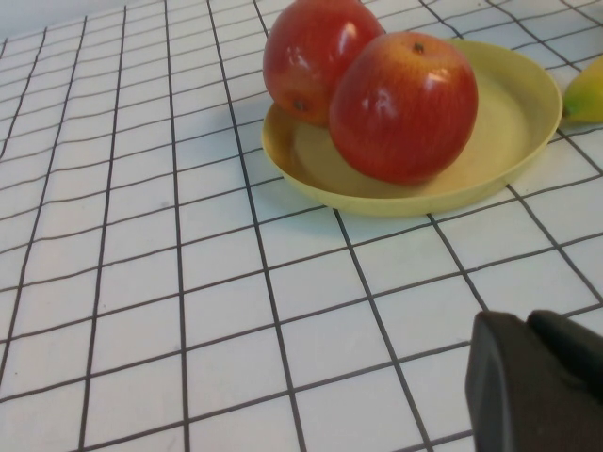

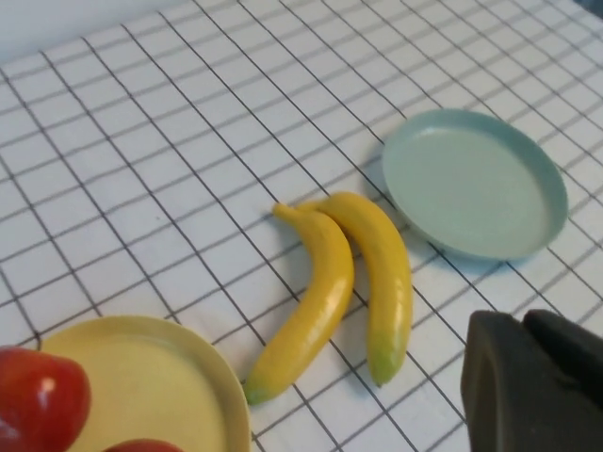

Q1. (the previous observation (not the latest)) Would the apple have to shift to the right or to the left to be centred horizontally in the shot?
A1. Left.

